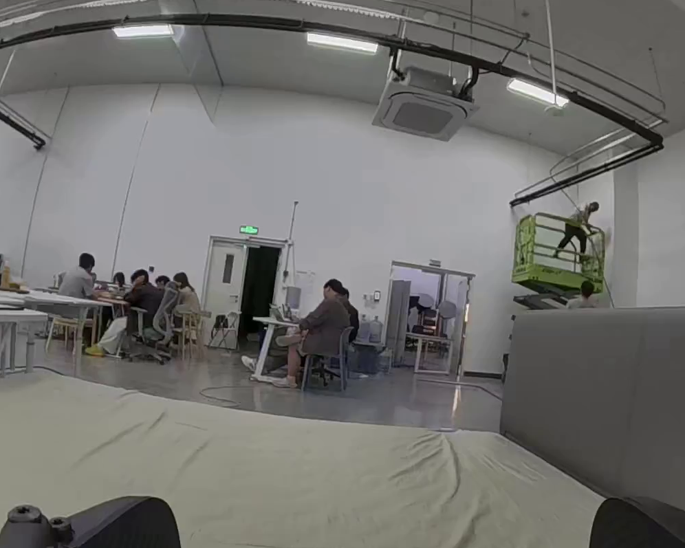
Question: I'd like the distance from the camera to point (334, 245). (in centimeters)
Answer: 742.7 centimeters

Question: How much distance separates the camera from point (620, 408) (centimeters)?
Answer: 77.3 centimeters

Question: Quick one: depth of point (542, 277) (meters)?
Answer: 6.265 meters

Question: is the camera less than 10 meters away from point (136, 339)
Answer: yes

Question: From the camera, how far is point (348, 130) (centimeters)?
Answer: 768.5 centimeters

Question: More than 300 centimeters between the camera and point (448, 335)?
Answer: yes

